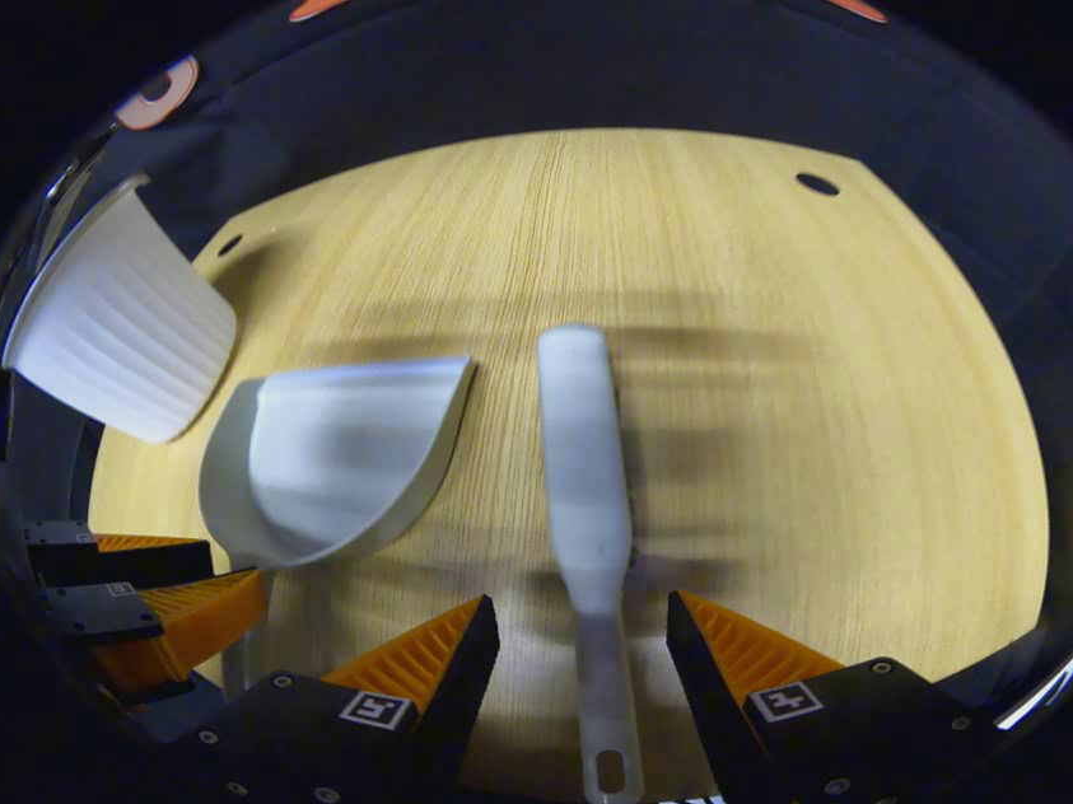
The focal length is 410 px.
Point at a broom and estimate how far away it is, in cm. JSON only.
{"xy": [584, 468], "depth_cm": 18.0}
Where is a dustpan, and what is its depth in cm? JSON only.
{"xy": [337, 456], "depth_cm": 23.1}
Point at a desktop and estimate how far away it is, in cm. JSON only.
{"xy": [833, 405], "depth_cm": 21.2}
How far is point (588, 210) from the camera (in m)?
0.302
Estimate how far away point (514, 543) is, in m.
0.202
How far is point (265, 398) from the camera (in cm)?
25.7
